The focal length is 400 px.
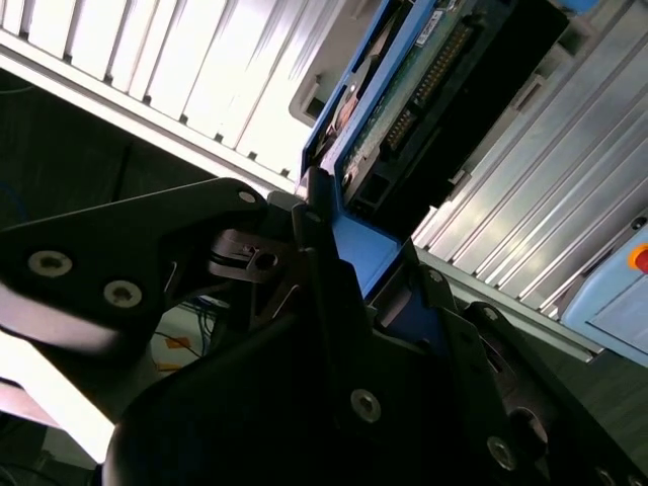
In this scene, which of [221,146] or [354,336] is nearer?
[354,336]

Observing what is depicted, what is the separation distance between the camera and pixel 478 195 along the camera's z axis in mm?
464

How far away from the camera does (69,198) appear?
1342 millimetres

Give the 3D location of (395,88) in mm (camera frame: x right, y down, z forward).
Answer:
(25, -53, 139)

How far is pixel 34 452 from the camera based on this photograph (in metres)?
1.73

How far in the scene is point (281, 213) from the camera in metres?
0.12

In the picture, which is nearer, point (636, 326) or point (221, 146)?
point (221, 146)

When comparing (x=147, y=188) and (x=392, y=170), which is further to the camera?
(x=147, y=188)

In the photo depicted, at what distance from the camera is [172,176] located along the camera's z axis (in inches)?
51.13

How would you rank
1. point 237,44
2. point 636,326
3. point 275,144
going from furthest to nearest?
point 636,326
point 275,144
point 237,44

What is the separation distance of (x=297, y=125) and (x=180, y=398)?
0.39 meters

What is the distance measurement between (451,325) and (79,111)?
1.40 meters

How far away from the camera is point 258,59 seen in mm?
389

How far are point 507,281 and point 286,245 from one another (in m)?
0.49

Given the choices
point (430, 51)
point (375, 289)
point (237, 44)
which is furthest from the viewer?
point (237, 44)

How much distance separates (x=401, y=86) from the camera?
134mm

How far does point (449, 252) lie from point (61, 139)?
1.27m

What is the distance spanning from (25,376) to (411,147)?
0.370ft

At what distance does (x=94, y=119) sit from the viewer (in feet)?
3.96

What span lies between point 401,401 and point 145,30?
0.42 meters

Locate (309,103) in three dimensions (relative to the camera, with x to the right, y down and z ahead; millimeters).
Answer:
(-13, -132, 385)

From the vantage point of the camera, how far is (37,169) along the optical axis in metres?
1.29

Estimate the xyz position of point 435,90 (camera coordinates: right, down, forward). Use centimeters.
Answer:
(3.4, -4.5, 12.0)
